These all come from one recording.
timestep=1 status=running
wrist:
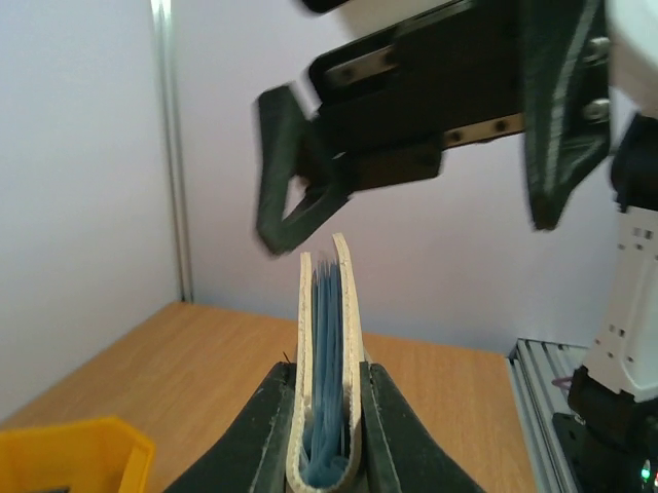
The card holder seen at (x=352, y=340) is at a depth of 3.4 inches.
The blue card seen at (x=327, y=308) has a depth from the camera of 3.9 inches.
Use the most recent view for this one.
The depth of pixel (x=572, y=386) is 18.3 inches.
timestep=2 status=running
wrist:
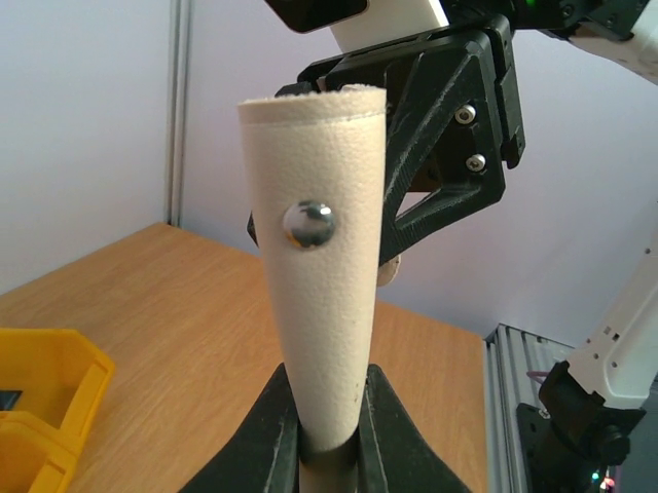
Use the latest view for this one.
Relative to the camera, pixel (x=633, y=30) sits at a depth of 9.1 inches.
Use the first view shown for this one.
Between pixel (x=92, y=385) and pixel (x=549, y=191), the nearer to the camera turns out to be pixel (x=549, y=191).
